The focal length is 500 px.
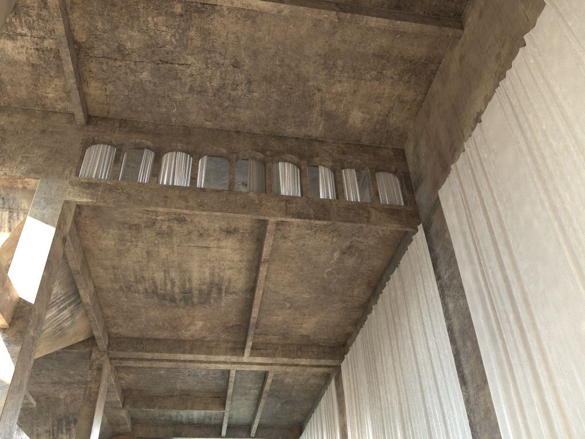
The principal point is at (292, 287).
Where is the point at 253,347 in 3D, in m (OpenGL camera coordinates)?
(-1.37, -2.09, -17.54)

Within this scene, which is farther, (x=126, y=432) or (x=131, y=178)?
(x=126, y=432)

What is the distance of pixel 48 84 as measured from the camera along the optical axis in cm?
1141

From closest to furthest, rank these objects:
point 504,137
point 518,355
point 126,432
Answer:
point 518,355 < point 504,137 < point 126,432

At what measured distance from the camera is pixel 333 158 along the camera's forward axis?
12.7 m

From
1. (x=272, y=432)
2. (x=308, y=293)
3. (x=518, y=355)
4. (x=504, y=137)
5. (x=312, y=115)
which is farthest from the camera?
(x=272, y=432)

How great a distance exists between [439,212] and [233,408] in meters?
15.2

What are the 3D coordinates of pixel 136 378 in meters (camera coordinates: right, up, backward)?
(-6.14, -3.58, -19.81)

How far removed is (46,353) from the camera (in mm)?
15064

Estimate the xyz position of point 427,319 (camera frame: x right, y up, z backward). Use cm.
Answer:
(290, -70, -1081)

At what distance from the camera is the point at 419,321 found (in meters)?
11.2

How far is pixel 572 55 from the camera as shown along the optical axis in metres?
6.75

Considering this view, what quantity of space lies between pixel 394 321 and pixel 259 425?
14.4 meters

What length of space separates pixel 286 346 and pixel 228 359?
209cm

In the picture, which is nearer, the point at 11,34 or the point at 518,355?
the point at 518,355

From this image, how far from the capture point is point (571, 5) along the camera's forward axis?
682 centimetres

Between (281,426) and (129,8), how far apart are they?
65.8 ft

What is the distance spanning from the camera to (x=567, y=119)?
6802 millimetres

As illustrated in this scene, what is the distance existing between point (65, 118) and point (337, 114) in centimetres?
651

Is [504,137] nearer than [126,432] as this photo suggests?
Yes

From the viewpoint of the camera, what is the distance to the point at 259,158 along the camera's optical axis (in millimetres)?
12492

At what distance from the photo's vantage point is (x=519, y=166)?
25.6 ft

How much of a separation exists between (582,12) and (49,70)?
10.3m
